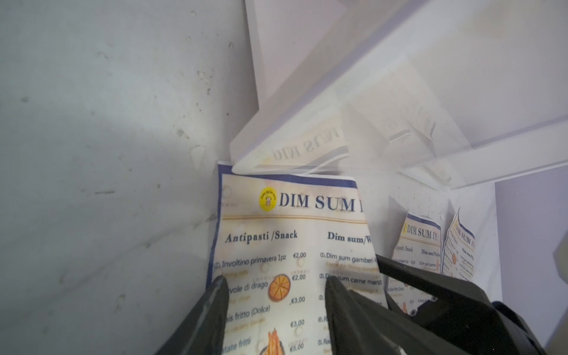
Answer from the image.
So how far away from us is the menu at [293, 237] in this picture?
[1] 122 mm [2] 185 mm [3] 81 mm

1

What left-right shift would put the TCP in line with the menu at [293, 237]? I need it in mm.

right: 8 mm

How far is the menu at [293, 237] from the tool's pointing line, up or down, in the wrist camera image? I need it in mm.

up: 1 mm

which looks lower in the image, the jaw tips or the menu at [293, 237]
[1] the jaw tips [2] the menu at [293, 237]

1

